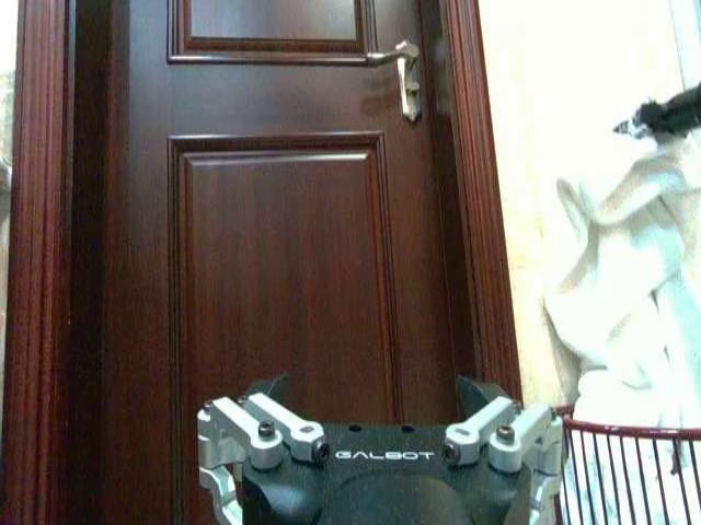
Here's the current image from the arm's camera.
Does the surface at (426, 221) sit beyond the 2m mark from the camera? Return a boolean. false
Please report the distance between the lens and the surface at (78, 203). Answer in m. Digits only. 0.608
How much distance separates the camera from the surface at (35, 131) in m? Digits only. 0.580
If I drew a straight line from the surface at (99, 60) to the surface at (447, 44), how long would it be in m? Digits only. 0.692
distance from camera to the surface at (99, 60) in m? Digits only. 0.687
